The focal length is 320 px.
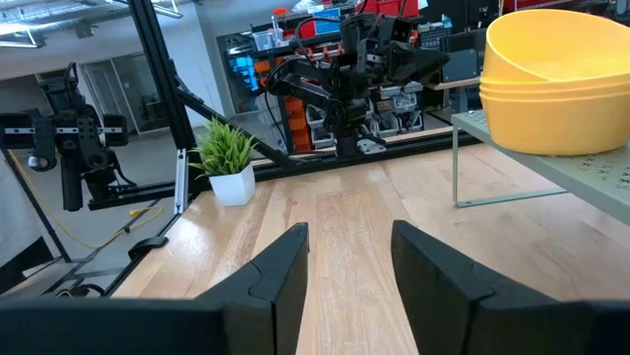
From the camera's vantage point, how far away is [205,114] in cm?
67.8

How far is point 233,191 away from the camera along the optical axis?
2.006 ft

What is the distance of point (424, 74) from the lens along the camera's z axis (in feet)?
1.726

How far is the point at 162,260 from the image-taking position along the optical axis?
1.577ft

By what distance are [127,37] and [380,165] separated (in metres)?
4.608

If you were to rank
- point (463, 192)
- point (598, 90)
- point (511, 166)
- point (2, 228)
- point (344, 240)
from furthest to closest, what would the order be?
point (2, 228) > point (511, 166) > point (463, 192) > point (344, 240) > point (598, 90)

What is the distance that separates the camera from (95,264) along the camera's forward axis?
84.65 inches

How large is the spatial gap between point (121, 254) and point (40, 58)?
129.04 inches

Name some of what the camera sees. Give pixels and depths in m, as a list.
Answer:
- white pot (233, 184): 0.604 m

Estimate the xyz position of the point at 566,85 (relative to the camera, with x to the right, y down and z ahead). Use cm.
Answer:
(17.5, -6.5, 22.1)

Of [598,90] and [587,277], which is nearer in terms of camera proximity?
[598,90]

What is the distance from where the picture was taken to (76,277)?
6.692 feet

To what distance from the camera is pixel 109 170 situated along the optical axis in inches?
29.60

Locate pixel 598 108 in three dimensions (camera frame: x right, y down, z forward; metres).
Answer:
(0.201, -0.050, 0.226)

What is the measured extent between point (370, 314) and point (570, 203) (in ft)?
1.062

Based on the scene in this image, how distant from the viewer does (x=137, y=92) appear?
427.7 cm

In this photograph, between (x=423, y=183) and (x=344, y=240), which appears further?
(x=423, y=183)

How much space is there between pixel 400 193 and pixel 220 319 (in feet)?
1.739
